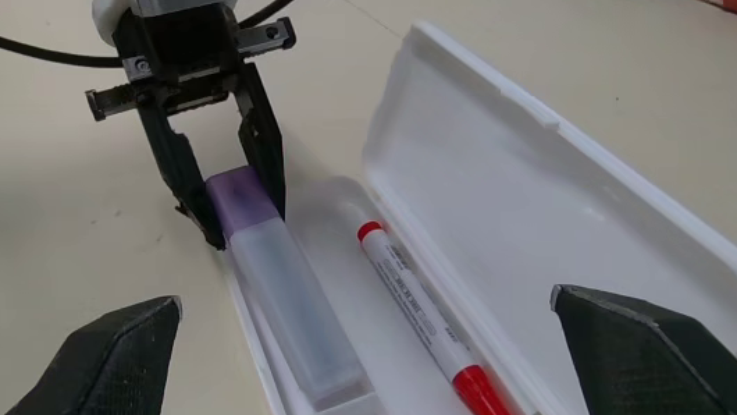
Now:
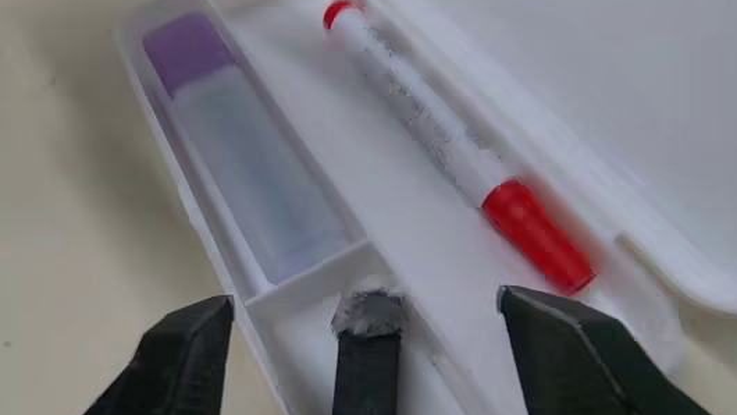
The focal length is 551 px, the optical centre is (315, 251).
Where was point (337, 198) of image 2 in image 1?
[356, 361]
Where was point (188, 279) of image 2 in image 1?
[247, 401]
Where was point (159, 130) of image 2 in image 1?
[237, 293]
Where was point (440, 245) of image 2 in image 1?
[422, 404]
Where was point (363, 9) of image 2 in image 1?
[387, 232]
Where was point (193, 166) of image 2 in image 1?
[259, 322]
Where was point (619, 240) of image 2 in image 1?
out of view
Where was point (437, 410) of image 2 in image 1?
out of view
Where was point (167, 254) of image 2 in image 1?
[234, 381]
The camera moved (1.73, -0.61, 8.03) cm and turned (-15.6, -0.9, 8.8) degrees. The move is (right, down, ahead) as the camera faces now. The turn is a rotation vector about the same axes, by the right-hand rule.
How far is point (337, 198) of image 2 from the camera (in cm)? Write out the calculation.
In image 1: (356, 361)
Lens distortion: small
Corrected for the turn = (356, 361) rotated by (15.6, 0.9, -8.8) degrees = (369, 202)
Shift in x = 369 − 337 = 32 px
Pixels from centre = 369 − 315 = 54 px
Depth = (focal length × move right − pixels from centre × move ahead) ÷ shift = (551 × 1.73 − 54 × 8.03) ÷ 32 = (953.23 − 433.62) ÷ 32 = 519.61 ÷ 32 = 16.2 cm
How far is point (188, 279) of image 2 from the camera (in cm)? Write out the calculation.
In image 1: (247, 401)
Lens distortion: small
Corrected for the turn = (247, 401) rotated by (15.6, 0.9, -8.8) degrees = (270, 255)
Shift in x = 270 − 188 = 82 px
Pixels from centre = 270 − 315 = -45 px
Depth = (focal length × move right − pixels from centre × move ahead) ÷ shift = (551 × 1.73 − (-45) × 8.03) ÷ 82 = (953.23 − (-361.35)) ÷ 82 = 1314.58 ÷ 82 = 16.0 cm
